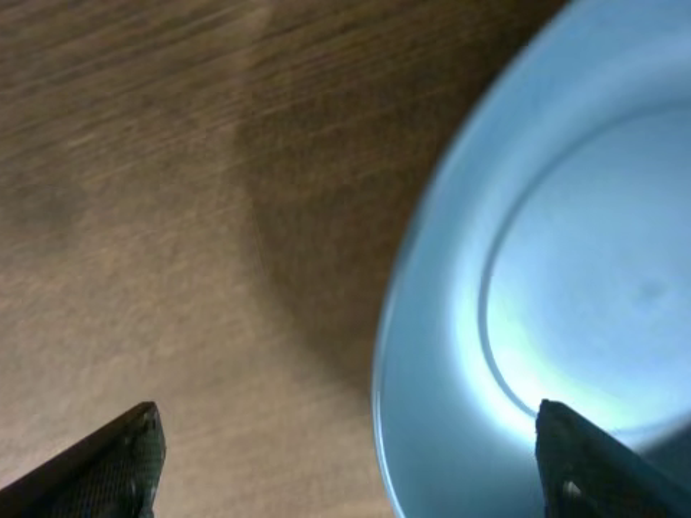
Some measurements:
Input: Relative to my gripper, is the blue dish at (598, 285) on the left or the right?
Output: Right
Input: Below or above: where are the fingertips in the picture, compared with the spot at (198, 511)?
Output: Above
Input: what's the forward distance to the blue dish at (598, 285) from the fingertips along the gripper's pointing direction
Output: 6.1 cm
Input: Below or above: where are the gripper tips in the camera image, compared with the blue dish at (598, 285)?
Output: Below
